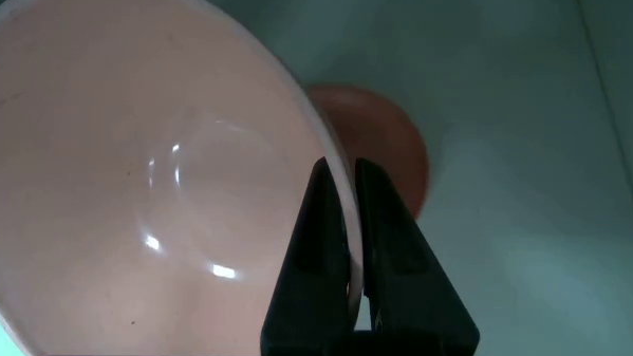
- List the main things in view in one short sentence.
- A pale pink dish, black gripper fingers and a reddish-brown round object are seen over a grey-green surface.
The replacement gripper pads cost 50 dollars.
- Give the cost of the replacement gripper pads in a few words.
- 50 dollars
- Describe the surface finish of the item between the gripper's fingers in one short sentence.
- It is smooth and glossy, with bright light reflections and a few tiny dark specks.
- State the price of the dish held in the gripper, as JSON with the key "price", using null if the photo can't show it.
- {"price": null}
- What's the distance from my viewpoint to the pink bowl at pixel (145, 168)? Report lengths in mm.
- 173mm.
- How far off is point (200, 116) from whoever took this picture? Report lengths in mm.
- 163mm.
